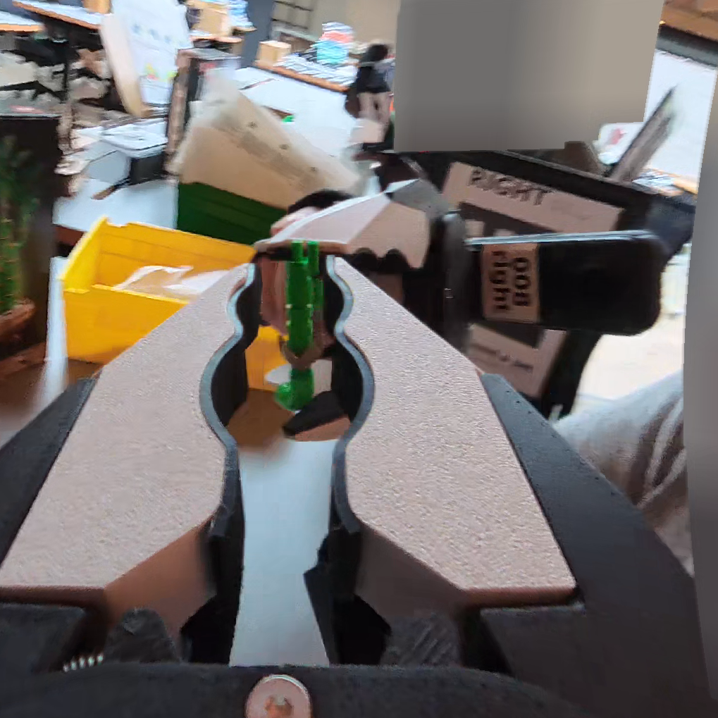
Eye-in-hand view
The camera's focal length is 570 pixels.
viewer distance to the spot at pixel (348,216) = 19.0 centimetres
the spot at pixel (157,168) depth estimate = 117.0 centimetres
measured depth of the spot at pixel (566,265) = 26.6 centimetres
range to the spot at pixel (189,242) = 74.9 centimetres
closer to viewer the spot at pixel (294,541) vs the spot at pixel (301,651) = the spot at pixel (301,651)
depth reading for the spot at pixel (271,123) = 81.9 centimetres
